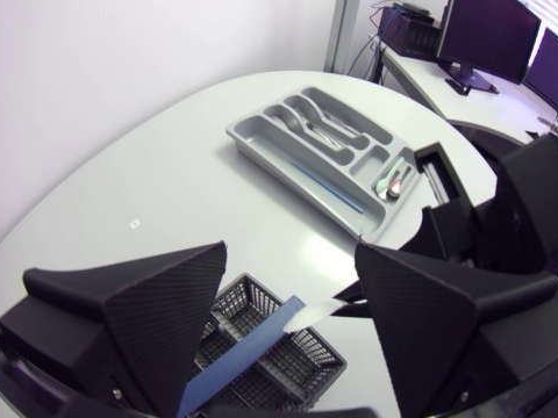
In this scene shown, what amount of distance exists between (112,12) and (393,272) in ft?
2.131

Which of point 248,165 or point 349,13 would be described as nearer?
point 248,165

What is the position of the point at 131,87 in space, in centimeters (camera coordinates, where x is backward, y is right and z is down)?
(-53.0, -37.0, -29.2)

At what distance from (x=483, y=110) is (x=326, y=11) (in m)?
0.798

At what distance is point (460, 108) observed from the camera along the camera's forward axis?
29.94 inches

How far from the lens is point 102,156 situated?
20.84 inches

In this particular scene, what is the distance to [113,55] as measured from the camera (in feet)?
1.421

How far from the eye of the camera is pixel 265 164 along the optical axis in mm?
496

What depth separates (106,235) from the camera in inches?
16.45

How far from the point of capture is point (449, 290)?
48mm

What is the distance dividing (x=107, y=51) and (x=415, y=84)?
101.8 centimetres

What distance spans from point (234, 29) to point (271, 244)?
646 mm

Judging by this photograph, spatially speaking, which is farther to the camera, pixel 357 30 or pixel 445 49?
pixel 357 30

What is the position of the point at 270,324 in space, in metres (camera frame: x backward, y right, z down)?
(-0.163, -0.006, 0.077)

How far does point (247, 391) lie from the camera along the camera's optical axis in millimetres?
292

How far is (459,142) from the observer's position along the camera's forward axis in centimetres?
62.9

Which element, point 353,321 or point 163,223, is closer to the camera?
point 353,321
